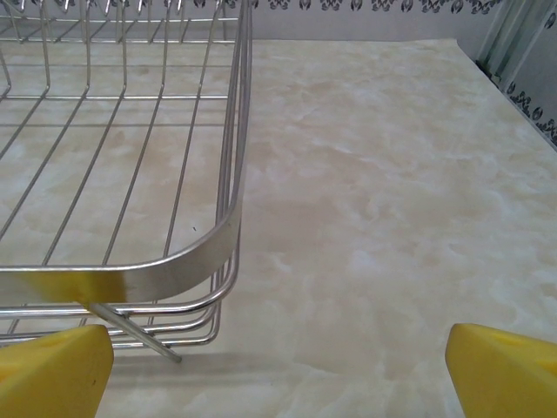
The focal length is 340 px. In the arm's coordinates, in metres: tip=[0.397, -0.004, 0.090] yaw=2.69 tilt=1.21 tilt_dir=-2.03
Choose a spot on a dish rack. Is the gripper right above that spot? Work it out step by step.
Dish rack: at (123, 170)
Going straight down, the gripper lands at: (277, 415)
Gap right in the picture ≈ -0.115 m
Gap up in the picture ≈ 0.159 m
Picture right, in the arm's axes = (cos(yaw), sin(yaw)) = (cos(2.69), sin(2.69)) = (-0.900, 0.436)
Picture up, in the arm's axes = (-sin(yaw), cos(yaw)) = (-0.436, -0.900)
Move = gap right · picture right + gap up · picture up = -0.115 · (-0.900, 0.436) + 0.159 · (-0.436, -0.900) = (0.034, -0.193) m
New position = tip + move = (0.397, -0.004) + (0.034, -0.193) = (0.431, -0.197) m
Length of the move = √(0.034² + (-0.193)²) = 0.196 m
Lined up (within 0.02 m)? 0.196 ≥ 0.02, so no
